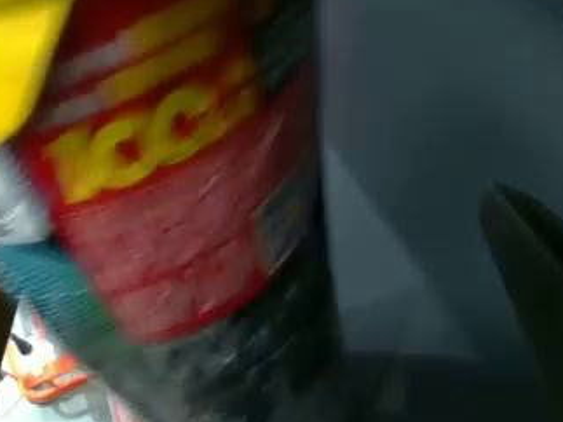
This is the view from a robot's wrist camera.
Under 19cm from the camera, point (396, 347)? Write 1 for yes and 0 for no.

0

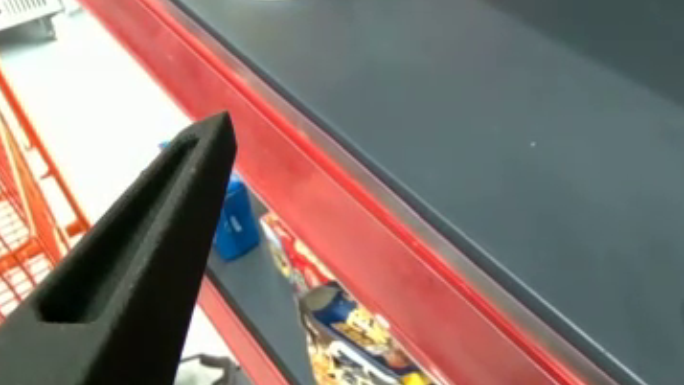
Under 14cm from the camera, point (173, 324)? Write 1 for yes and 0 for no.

1

